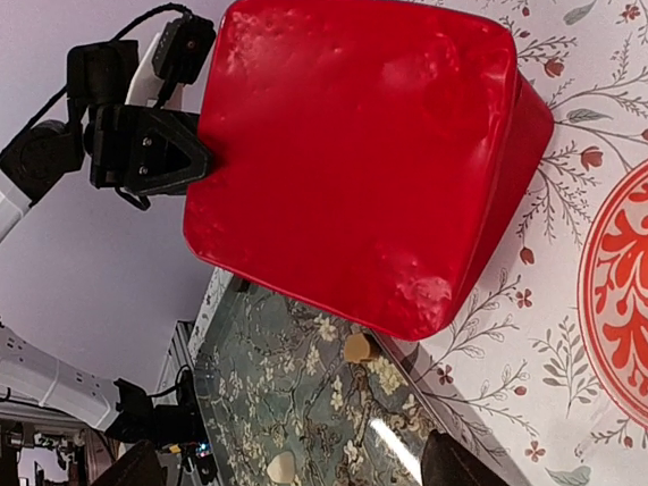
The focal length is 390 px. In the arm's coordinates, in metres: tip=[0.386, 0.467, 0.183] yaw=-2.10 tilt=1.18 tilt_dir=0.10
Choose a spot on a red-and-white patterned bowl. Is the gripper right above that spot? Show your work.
Red-and-white patterned bowl: pixel (615, 261)
Spot straight below the gripper: (536, 413)
Offset right in the picture ≈ 0.070 m
Offset up in the picture ≈ 0.061 m
Picture right, in the arm's axes = (cos(yaw), sin(yaw)) = (cos(-2.10), sin(-2.10)) = (-0.505, -0.863)
Picture up, in the arm's axes = (-sin(yaw), cos(yaw)) = (0.863, -0.505)
Move = offset right · picture right + offset up · picture up = 0.070 · (-0.505, -0.863) + 0.061 · (0.863, -0.505) = (0.017, -0.091) m
Target = tip + move = (0.386, 0.467) + (0.017, -0.091) = (0.403, 0.376) m
Length of the move = √(0.017² + (-0.091)²) = 0.093 m
Lined up (within 0.02 m)? 0.093 ≥ 0.02, so no
